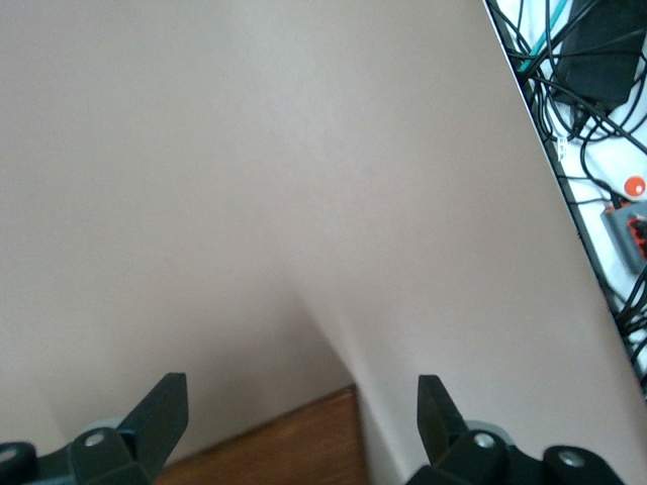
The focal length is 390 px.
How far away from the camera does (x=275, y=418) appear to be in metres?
0.538

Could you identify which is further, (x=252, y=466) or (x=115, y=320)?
(x=115, y=320)

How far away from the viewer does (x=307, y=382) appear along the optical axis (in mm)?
535

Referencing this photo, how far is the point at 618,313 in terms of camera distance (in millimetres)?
527

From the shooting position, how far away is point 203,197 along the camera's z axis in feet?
1.716

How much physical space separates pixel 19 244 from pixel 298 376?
0.421 metres

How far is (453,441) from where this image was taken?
0.113 m

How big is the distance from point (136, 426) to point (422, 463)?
526 mm

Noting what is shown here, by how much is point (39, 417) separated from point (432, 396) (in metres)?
0.629

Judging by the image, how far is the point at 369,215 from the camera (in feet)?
1.712

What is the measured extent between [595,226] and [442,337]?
25.1 centimetres

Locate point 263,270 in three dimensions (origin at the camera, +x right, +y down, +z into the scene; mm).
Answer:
(-85, 31, 527)

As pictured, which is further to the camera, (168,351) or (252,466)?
(168,351)

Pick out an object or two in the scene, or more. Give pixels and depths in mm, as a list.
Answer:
- power brick (596, 71): 503 mm
- box (294, 449): 441 mm

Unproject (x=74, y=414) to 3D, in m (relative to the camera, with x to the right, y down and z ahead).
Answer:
(-0.352, 0.235, 0.542)

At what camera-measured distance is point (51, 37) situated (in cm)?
51.3

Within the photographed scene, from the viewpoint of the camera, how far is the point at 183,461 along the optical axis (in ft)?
1.769
